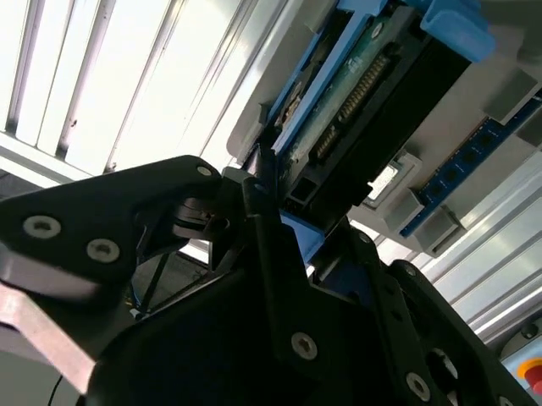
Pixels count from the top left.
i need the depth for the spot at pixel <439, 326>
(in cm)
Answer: 10.0 centimetres.
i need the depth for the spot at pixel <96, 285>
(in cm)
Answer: 6.1 centimetres.
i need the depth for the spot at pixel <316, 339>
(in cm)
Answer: 6.7 centimetres.
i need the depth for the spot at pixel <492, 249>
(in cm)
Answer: 31.7 centimetres.
